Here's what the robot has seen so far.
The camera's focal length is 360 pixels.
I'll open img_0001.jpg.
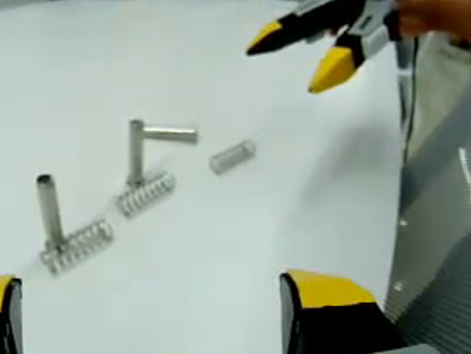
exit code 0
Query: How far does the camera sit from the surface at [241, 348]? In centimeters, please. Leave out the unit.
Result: 19.4
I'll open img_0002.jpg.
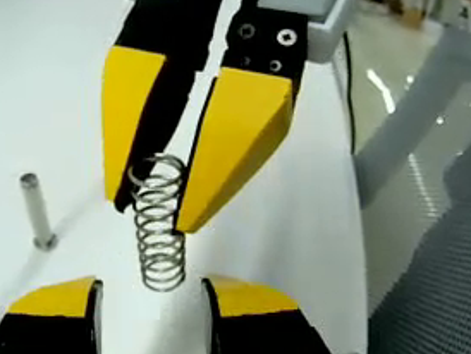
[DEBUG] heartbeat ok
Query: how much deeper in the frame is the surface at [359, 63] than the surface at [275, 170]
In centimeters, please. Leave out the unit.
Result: 261.2
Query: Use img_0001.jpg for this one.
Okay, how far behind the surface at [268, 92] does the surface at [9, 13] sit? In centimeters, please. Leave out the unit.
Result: 34.8
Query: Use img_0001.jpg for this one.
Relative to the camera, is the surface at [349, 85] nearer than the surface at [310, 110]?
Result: No.
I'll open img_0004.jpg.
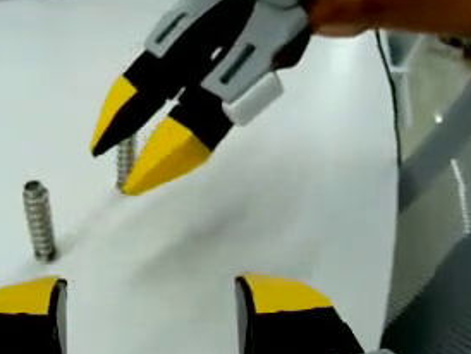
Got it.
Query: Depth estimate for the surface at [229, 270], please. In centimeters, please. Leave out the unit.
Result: 23.7
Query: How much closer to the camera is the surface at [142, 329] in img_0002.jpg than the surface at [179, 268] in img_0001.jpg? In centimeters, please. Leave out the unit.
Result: 4.4
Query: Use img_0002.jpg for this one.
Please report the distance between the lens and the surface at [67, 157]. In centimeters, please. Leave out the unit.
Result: 30.6
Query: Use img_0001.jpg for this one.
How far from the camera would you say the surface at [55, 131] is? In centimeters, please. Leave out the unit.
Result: 35.1
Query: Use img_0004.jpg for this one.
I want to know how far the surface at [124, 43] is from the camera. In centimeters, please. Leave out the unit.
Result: 60.7
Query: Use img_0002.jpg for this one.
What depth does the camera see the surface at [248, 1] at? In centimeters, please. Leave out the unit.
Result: 10.1
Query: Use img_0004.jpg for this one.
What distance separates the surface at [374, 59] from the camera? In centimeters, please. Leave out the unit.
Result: 77.1
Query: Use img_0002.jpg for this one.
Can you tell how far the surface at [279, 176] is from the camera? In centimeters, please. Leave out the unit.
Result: 32.7
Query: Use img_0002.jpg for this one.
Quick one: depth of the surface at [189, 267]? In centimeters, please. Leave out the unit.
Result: 23.4
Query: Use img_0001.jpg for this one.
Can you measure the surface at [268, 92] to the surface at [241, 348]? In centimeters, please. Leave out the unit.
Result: 39.8
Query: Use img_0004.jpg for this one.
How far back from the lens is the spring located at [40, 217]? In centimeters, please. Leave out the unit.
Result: 18.7
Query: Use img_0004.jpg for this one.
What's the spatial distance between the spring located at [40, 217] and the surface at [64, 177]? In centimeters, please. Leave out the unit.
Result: 9.9
